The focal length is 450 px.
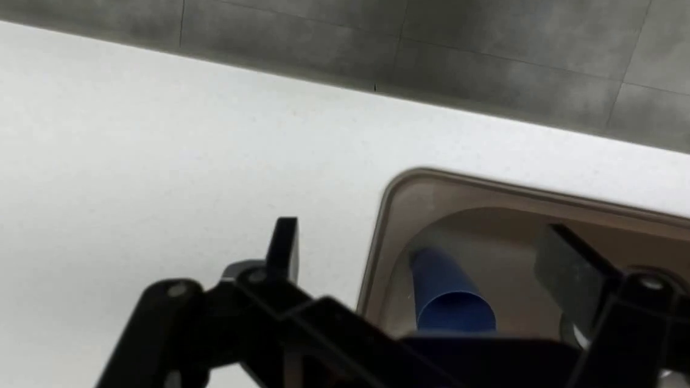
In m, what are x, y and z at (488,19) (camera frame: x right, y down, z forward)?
(0.392, -0.479, 1.226)

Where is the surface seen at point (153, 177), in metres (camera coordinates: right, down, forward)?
(-0.185, -0.016, 0.428)

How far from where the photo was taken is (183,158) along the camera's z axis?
421 mm

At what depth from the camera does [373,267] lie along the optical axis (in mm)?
451

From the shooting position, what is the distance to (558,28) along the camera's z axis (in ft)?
4.00

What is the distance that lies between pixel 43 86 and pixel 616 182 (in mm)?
533

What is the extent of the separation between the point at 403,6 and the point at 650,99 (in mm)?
736

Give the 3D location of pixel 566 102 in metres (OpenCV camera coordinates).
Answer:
(0.628, -0.260, 1.275)

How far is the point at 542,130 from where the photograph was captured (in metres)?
0.39

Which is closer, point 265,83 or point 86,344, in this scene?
point 265,83

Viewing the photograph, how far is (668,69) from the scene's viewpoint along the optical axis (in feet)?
4.05

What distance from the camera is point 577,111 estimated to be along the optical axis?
1.28 metres

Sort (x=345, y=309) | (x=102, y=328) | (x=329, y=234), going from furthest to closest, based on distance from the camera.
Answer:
(x=102, y=328), (x=329, y=234), (x=345, y=309)

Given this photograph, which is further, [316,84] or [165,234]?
[165,234]

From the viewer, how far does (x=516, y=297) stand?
2.165 feet

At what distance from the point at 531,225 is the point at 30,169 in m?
0.60

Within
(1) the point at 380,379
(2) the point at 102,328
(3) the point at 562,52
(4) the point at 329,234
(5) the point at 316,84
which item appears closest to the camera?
(1) the point at 380,379

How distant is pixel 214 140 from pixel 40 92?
0.17 m

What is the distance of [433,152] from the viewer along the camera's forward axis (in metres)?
0.40

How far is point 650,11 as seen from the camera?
119.6 cm

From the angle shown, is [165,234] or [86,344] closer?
[165,234]

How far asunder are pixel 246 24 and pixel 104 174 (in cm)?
96.1

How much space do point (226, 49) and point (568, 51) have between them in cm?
96.4
